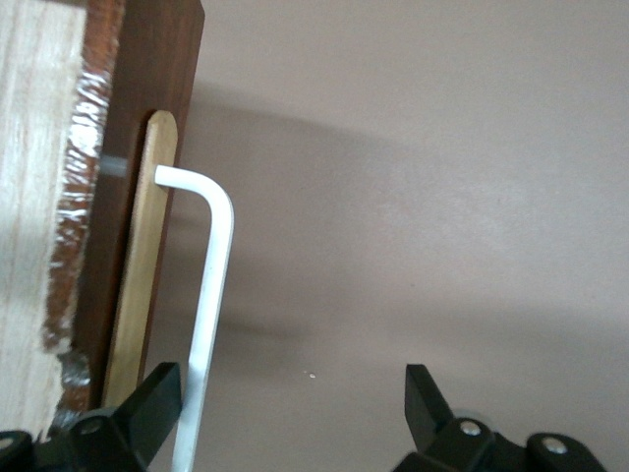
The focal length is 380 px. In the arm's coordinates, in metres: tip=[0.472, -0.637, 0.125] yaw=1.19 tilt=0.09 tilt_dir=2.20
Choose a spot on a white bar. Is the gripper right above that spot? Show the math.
White bar: at (173, 177)
Where the gripper would land: (296, 317)
Gap right in the image ≈ -0.043 m
Gap up in the image ≈ 0.087 m
Image right, in the arm's axes = (cos(yaw), sin(yaw)) = (cos(1.19), sin(1.19)) = (0.372, 0.928)
Image up, in the arm's axes = (-sin(yaw), cos(yaw)) = (-0.928, 0.372)
Move = gap right · image right + gap up · image up = -0.043 · (0.372, 0.928) + 0.087 · (-0.928, 0.372) = (-0.097, -0.008) m
New position = tip + move = (0.472, -0.637) + (-0.097, -0.008) = (0.375, -0.645) m
Distance to move = √((-0.097)² + (-0.008)²) = 0.097 m
Lined up (within 0.02 m)? 0.097 ≥ 0.02, so no
